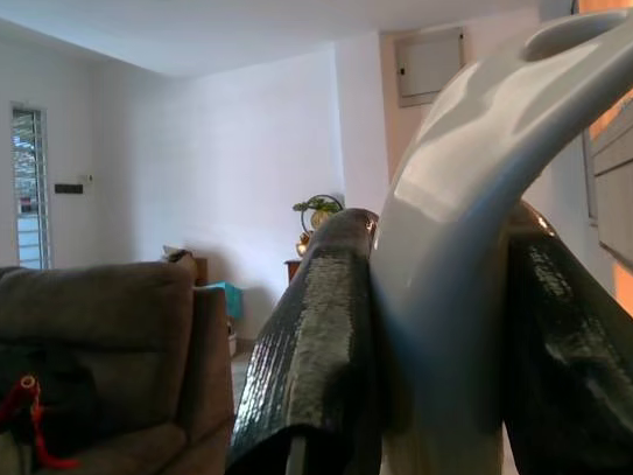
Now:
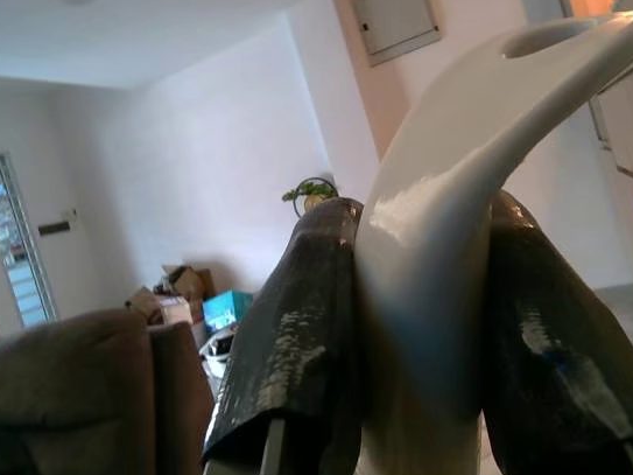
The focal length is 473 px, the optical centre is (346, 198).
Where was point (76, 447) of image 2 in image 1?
[123, 367]
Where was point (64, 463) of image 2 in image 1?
[112, 377]
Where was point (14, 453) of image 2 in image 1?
[71, 361]
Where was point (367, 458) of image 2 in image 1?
on the gripper
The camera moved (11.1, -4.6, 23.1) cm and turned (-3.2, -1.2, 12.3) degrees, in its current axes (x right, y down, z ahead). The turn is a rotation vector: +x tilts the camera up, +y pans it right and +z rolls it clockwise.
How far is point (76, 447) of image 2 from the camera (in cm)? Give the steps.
Match in image 1: (123, 367)
Lens distortion: small
Without the rotation = (123, 367) rotated by (3.2, 1.2, -12.3) degrees = (176, 378)
Parallax in x = 176 - 76 = 100 px
Pixels from centre = 176 - 346 = -170 px
Depth = (focal length * move right - pixels from centre * move ahead) / parallax = (473 * 11.1 - (-170) * 23.1) / 100 = (5250.3 - (-3927)) / 100 = 9177.3 / 100 = 91.8 cm
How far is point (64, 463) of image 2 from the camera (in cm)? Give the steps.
Match in image 1: (112, 377)
Lens distortion: small
Without the rotation = (112, 377) rotated by (3.2, 1.2, -12.3) degrees = (168, 389)
Parallax in x = 168 - 64 = 104 px
Pixels from centre = 168 - 346 = -178 px
Depth = (focal length * move right - pixels from centre * move ahead) / parallax = (473 * 11.1 - (-178) * 23.1) / 104 = (5250.3 - (-4111.8)) / 104 = 9362.1 / 104 = 90.0 cm
